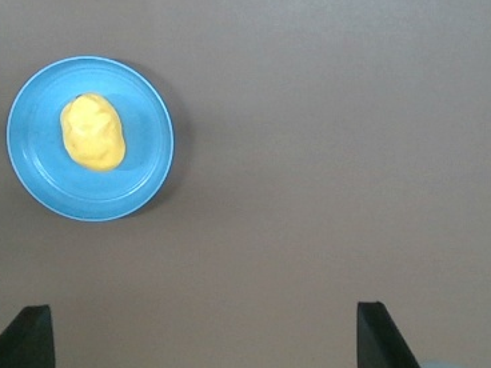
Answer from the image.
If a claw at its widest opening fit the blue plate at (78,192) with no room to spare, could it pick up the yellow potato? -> yes
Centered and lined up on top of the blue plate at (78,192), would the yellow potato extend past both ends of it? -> no
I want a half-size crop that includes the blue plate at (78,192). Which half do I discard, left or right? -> right
